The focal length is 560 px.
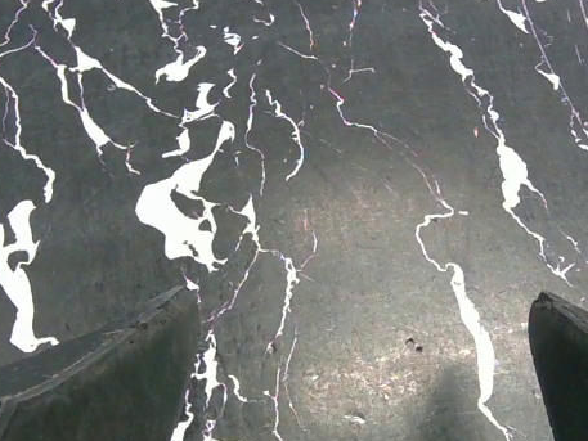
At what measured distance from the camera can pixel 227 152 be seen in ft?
0.694

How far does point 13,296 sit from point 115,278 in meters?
0.031

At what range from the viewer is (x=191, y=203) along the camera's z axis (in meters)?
0.203

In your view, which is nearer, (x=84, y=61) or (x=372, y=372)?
(x=372, y=372)

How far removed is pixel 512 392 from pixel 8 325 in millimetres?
163

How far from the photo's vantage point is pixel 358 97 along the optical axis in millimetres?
222

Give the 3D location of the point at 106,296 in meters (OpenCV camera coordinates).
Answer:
(-0.060, 0.025, 0.190)

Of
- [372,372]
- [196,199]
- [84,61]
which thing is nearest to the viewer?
[372,372]

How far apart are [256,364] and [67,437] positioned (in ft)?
0.308

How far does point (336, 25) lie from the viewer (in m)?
0.237

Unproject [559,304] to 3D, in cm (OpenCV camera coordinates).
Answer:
(6.3, 2.0, 12.4)

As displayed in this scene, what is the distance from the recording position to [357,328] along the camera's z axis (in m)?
0.184

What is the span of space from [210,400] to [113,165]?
91mm

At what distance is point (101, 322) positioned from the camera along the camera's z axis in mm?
186

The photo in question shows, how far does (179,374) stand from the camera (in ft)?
0.451

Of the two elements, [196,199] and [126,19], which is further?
[126,19]

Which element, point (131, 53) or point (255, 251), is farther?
point (131, 53)

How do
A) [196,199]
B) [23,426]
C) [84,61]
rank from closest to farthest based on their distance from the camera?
[23,426], [196,199], [84,61]

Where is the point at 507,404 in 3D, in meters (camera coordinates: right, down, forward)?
(0.070, 0.060, 0.173)

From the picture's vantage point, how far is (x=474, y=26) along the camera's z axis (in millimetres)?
238

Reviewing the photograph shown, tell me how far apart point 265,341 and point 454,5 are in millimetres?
168

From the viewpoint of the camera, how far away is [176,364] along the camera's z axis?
136 mm

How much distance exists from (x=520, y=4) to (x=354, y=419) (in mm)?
195
